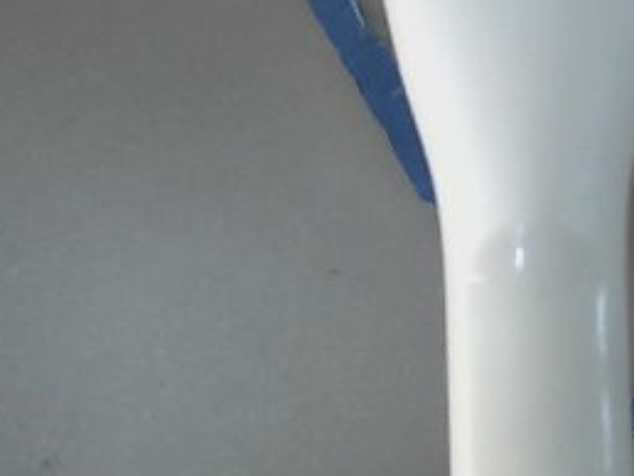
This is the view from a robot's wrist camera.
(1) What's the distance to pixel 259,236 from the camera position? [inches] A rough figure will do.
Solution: around 10 inches
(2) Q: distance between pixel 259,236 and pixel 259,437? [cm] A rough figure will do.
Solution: around 5 centimeters
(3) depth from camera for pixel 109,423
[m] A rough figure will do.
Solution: around 0.26 meters
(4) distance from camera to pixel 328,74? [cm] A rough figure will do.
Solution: around 24 centimeters
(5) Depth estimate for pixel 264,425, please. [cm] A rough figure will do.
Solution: around 26 centimeters
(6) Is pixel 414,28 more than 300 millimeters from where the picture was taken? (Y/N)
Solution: N
